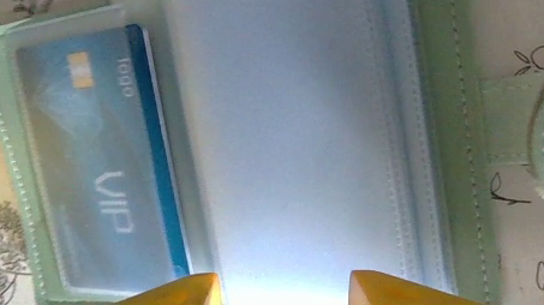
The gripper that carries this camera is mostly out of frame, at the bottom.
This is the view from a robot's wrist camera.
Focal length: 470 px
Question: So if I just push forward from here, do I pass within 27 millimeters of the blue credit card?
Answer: no

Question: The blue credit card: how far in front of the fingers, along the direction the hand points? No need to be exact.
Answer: Around 75 millimeters to go.

